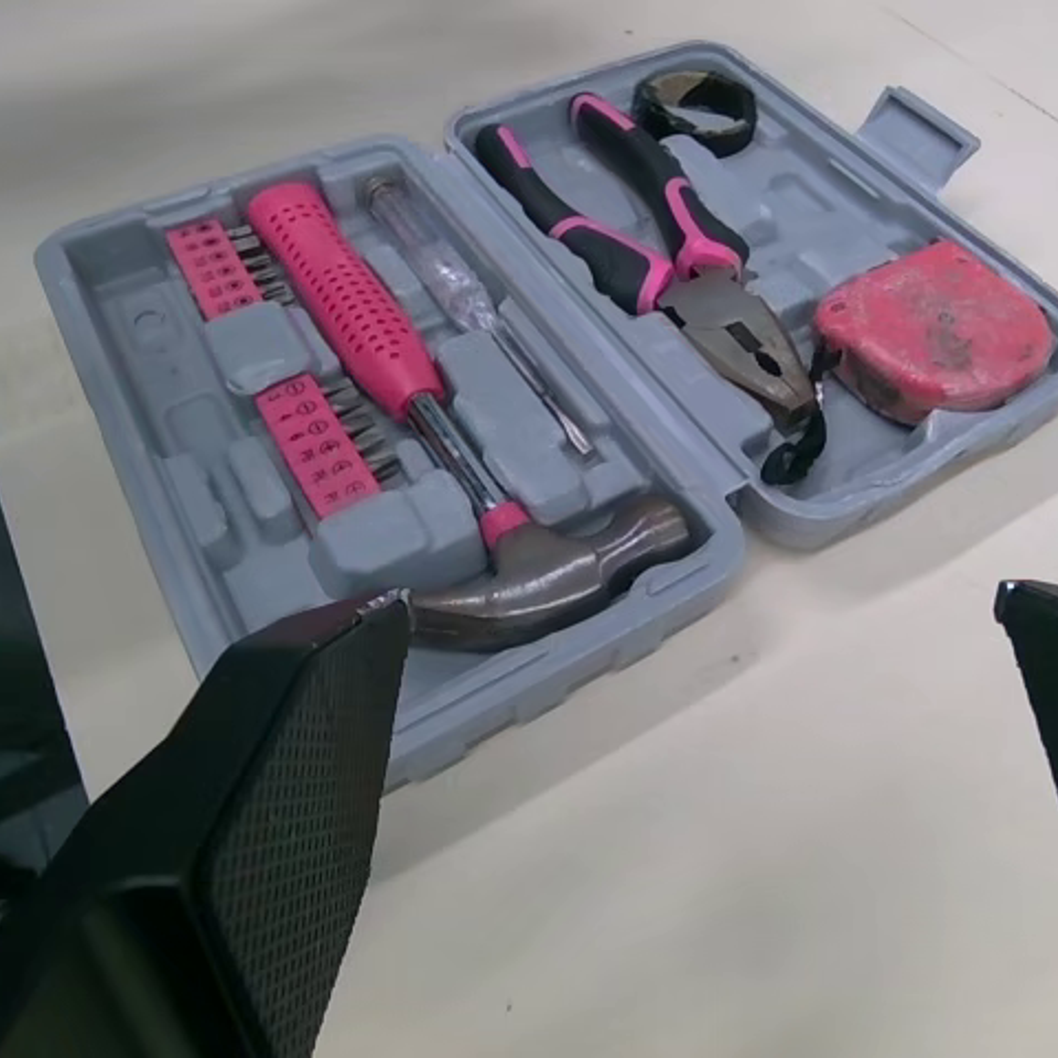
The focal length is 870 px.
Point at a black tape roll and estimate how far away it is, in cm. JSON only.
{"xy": [686, 89], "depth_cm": 32.9}
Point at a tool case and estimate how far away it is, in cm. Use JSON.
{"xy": [827, 203], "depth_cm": 29.0}
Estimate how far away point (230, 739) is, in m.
0.065
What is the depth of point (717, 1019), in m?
0.160
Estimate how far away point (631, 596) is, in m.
0.196
